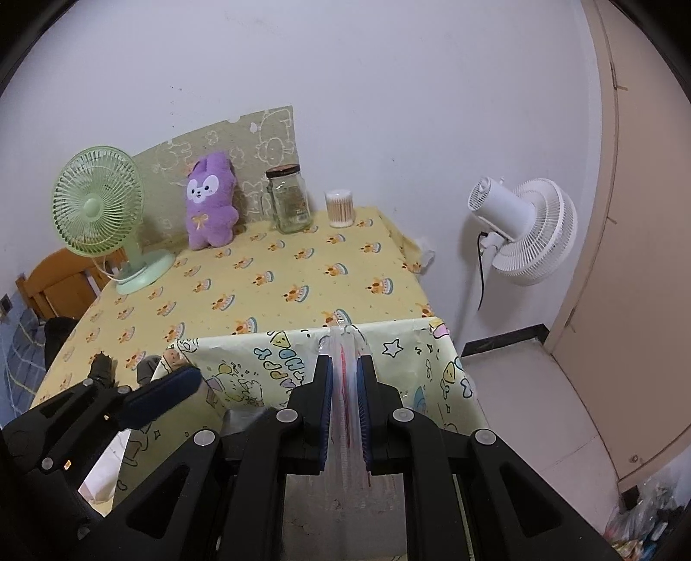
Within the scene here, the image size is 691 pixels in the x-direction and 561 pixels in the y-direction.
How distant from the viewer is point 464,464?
0.206 feet

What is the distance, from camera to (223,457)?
62 mm

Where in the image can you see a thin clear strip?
[346, 389]

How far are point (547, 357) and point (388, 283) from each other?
1186mm

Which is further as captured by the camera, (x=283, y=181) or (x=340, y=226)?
(x=340, y=226)

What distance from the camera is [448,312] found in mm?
902

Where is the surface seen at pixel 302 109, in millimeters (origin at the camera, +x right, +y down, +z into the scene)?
(-93, -427, 491)

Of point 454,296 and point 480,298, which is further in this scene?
point 454,296

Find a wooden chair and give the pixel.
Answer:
(57, 285)

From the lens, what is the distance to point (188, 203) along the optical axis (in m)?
0.51

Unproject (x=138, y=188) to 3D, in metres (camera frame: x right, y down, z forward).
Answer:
(-0.383, -0.204, 0.355)

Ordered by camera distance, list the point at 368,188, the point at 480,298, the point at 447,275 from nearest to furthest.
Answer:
the point at 368,188 → the point at 480,298 → the point at 447,275

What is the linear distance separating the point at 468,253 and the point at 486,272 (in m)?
0.17

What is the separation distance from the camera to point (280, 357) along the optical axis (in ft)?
0.56

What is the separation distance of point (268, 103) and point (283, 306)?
47.9cm

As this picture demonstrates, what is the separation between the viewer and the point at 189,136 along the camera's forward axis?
479 millimetres

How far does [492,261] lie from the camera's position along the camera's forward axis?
59.7 cm

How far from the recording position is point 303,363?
0.574 ft

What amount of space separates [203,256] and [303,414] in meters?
0.54
